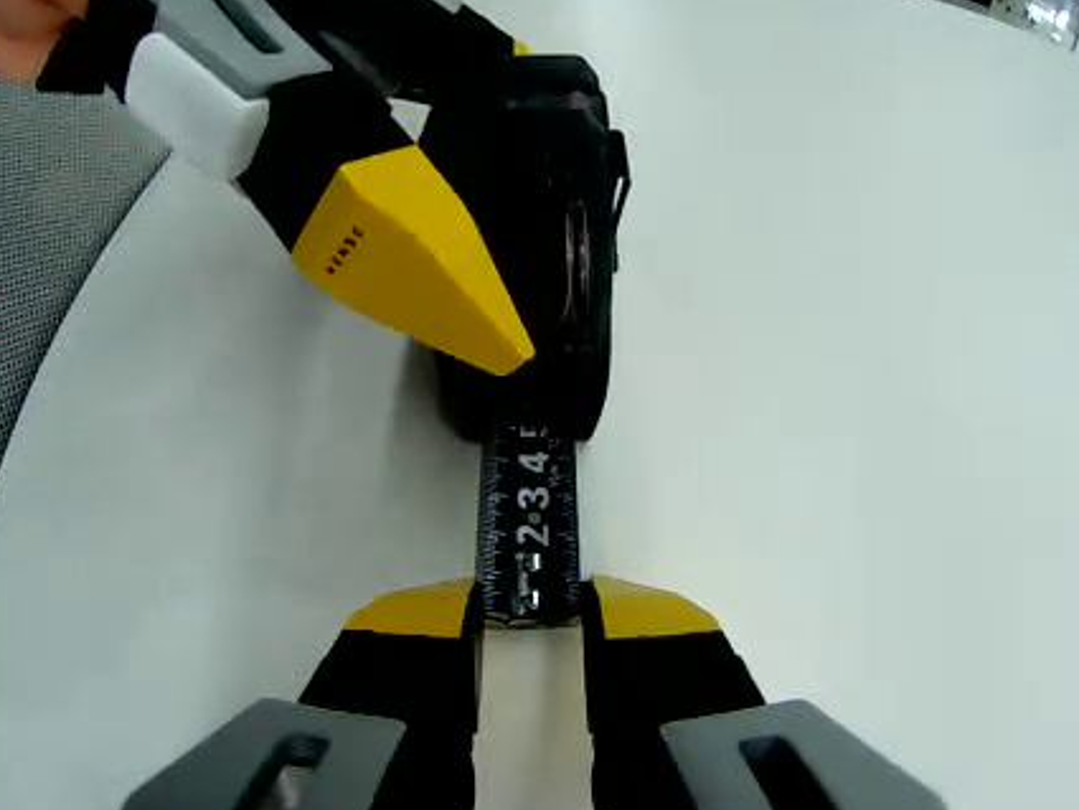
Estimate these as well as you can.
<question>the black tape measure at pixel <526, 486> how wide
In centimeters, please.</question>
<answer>2.3 cm.</answer>
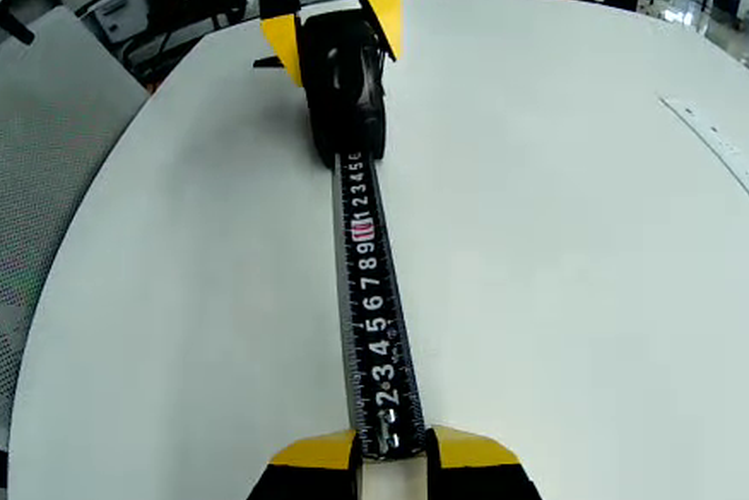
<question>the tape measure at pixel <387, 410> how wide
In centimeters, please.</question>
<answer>2.4 cm.</answer>
